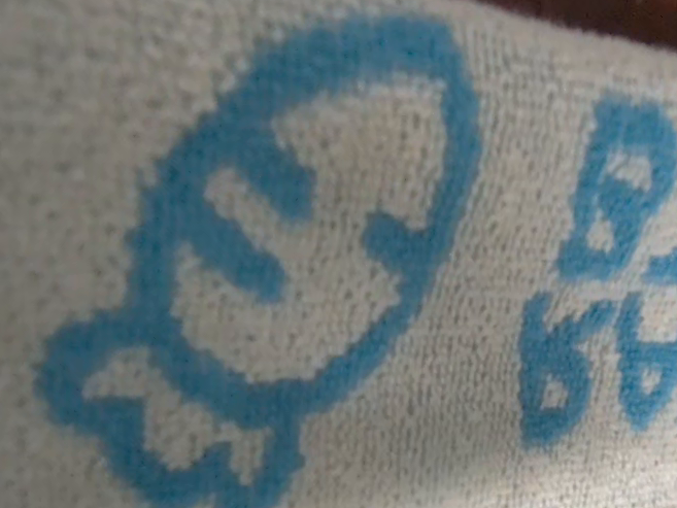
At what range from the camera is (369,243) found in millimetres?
91

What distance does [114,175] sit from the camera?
0.081m

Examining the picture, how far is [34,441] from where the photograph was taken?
0.082 meters

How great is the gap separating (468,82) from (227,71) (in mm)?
30

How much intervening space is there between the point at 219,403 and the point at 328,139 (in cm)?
3.2

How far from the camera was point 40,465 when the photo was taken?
8.2cm

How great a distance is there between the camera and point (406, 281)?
93mm

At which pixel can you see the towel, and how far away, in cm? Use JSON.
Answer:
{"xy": [341, 460], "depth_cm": 9.4}

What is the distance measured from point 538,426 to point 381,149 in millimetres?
46

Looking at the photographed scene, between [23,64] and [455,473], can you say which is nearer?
[23,64]

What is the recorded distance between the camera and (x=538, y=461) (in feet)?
0.342

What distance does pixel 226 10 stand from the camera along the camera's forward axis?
0.083 meters

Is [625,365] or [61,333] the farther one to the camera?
[625,365]

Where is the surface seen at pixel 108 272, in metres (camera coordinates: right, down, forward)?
(-0.024, 0.003, 0.082)

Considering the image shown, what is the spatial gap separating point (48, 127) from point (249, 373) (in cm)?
3.2

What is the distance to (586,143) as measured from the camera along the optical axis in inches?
3.88

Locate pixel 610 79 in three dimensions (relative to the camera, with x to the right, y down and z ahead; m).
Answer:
(0.039, -0.023, 0.098)
